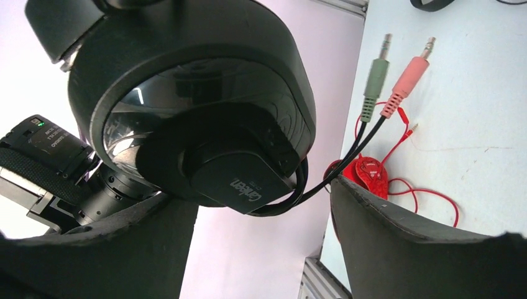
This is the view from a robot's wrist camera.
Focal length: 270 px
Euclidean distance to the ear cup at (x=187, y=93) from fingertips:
0.092 m
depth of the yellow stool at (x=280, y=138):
no yellow stool visible
